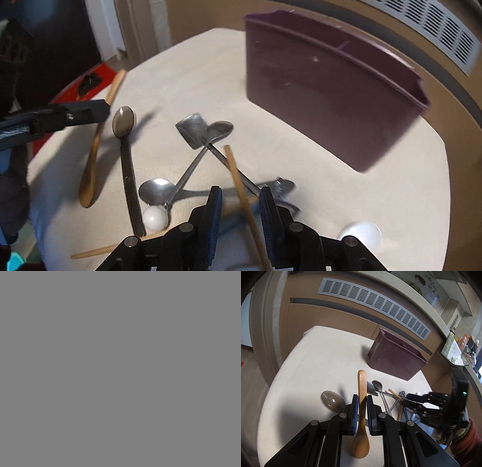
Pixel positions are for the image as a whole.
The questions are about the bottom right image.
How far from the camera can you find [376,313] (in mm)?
332

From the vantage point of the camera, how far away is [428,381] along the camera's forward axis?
0.72 m

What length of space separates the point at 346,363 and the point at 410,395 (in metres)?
0.19

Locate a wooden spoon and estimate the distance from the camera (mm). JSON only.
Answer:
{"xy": [361, 415], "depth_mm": 113}

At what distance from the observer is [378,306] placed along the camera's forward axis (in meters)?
0.31

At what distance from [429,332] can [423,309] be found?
15.6 centimetres

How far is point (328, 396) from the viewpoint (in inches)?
5.94

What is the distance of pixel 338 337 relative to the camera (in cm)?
33.1

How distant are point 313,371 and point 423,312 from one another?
1.695 ft

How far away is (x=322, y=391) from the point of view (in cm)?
16.8

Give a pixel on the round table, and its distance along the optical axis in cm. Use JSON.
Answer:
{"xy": [319, 361], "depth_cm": 21.5}

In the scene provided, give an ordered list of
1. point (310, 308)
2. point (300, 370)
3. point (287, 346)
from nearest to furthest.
point (300, 370) → point (310, 308) → point (287, 346)

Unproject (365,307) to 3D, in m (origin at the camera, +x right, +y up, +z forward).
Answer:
(0.015, 0.269, 0.313)

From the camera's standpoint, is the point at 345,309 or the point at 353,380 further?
the point at 345,309

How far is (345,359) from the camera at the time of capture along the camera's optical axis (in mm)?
259

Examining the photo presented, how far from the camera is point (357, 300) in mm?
289

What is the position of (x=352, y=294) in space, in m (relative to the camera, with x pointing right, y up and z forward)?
(-0.037, 0.307, 0.268)

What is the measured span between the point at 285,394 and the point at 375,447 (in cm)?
19.4

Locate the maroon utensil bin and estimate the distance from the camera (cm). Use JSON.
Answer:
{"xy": [396, 358], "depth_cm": 25.0}

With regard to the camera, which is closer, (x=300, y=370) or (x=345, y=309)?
(x=300, y=370)
